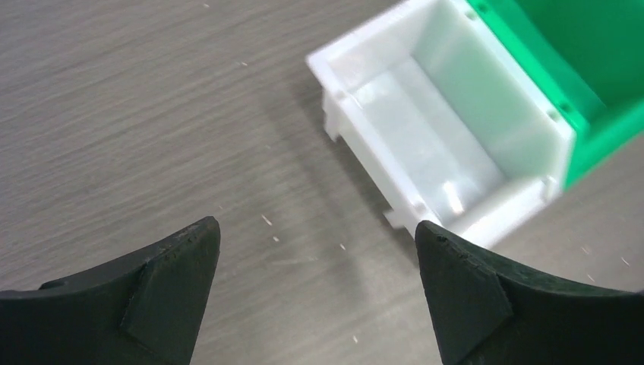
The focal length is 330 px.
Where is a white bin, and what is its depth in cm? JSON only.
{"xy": [457, 136], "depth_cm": 28.9}
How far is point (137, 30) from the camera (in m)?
0.30
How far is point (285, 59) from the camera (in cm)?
30.1
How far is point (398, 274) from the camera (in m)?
0.27
